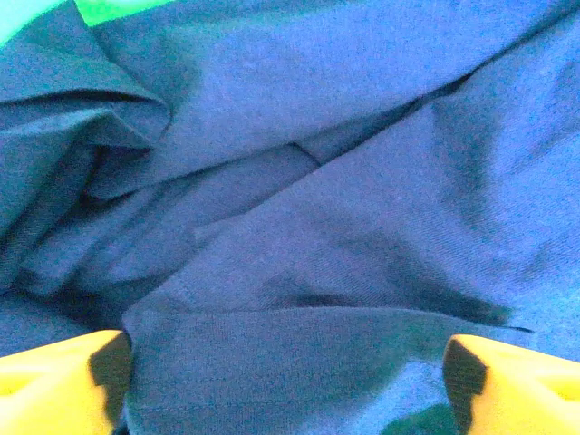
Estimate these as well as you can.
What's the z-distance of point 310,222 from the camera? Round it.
About 12 centimetres
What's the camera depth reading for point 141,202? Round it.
About 12 centimetres
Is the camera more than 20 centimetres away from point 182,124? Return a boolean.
False
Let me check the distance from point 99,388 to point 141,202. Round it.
About 6 centimetres
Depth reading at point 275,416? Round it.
About 10 centimetres
